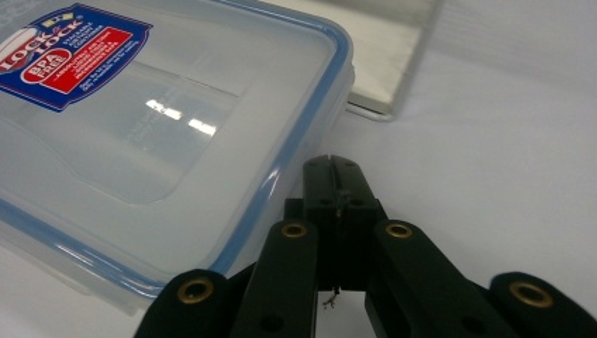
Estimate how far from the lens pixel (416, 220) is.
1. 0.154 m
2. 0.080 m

1.

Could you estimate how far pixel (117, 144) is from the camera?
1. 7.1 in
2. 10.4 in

1.

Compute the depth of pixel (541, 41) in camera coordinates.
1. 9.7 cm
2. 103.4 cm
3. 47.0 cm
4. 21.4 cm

4.

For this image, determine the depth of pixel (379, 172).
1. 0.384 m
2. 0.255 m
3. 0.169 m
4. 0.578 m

3.

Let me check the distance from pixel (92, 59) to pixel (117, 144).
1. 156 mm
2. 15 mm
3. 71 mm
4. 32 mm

3.

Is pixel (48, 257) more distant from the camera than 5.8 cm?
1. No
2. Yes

2.

